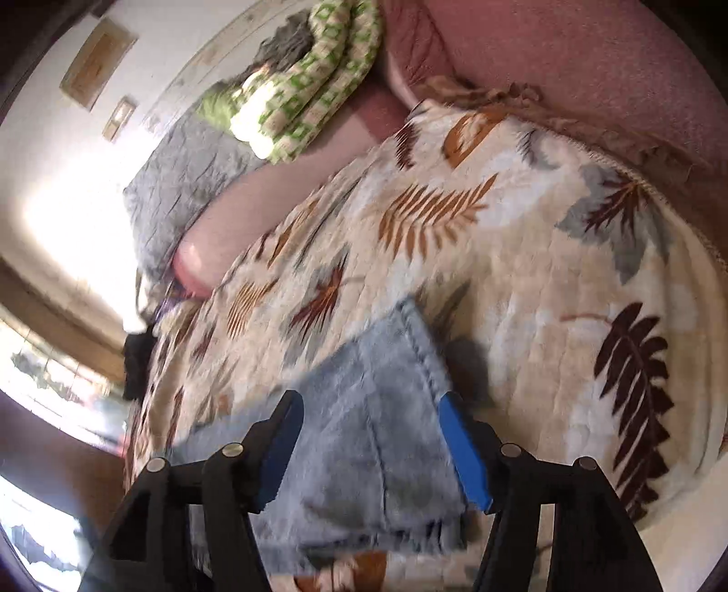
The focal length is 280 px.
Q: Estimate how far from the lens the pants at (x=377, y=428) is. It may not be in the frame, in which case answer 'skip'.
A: Roughly 0.194 m.
